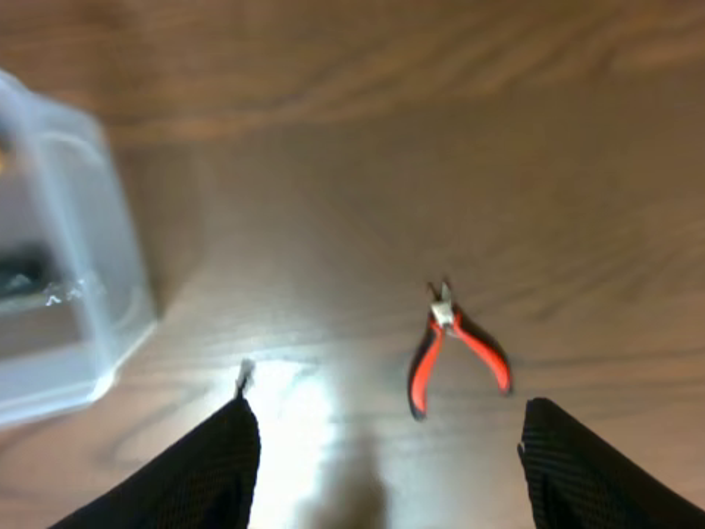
(1) Let me know the depth of pixel (476, 259).
Solution: 35.9 centimetres
(2) At what distance from the camera does pixel (11, 454) appear?
Solution: 39.0 centimetres
(3) How far away does pixel (507, 155) sit from the point where this was shot?
Solution: 34.5 centimetres
